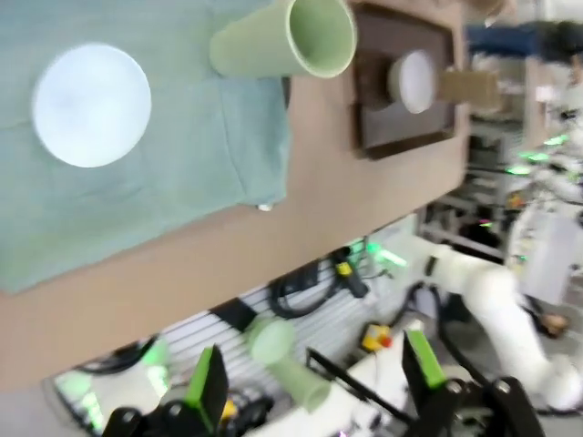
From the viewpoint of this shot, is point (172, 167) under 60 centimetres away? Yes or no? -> Yes
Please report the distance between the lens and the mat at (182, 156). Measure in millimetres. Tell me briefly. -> The camera sees the mat at (182, 156) at a depth of 325 millimetres.
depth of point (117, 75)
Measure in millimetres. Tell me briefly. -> The estimated depth of point (117, 75) from the camera is 252 millimetres.
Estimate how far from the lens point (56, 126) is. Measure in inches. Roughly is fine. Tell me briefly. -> Seen from the camera, point (56, 126) lies at a depth of 9 inches.
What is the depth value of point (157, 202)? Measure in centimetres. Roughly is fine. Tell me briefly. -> Point (157, 202) sits 32 centimetres from the camera.
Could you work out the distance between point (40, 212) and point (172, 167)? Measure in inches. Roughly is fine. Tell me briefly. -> The distance of point (40, 212) from point (172, 167) is about 6 inches.
